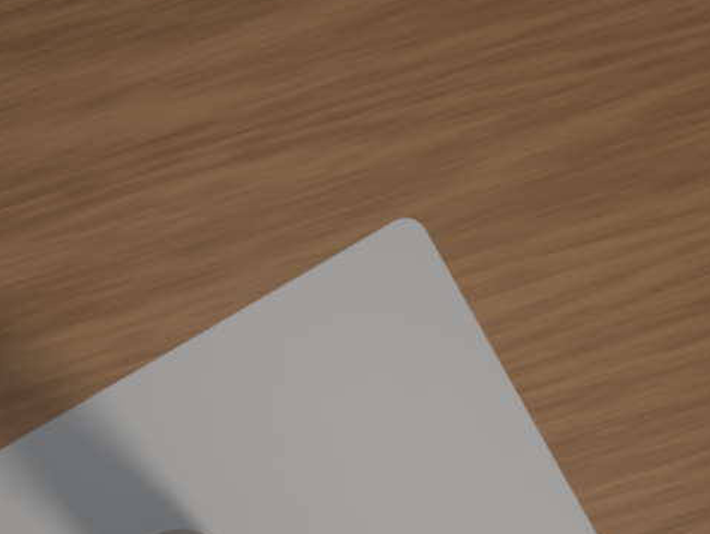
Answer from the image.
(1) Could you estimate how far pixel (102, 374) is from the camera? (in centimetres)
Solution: 32.5 centimeters.
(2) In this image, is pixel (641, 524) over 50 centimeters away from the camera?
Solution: No.
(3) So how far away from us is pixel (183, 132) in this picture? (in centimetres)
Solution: 32.5 centimeters.
